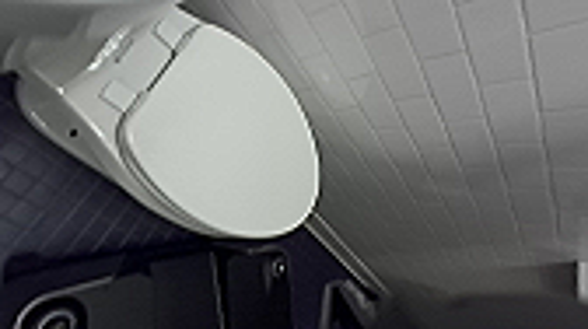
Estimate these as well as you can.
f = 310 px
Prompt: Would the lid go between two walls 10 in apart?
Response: no

